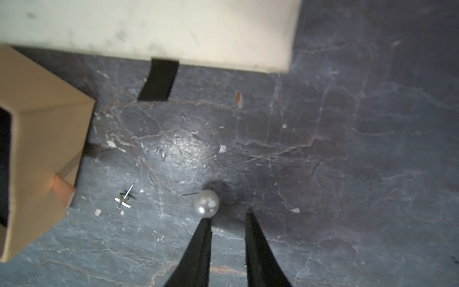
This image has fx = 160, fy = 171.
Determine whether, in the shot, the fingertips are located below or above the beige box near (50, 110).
below

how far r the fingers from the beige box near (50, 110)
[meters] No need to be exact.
0.10 meters

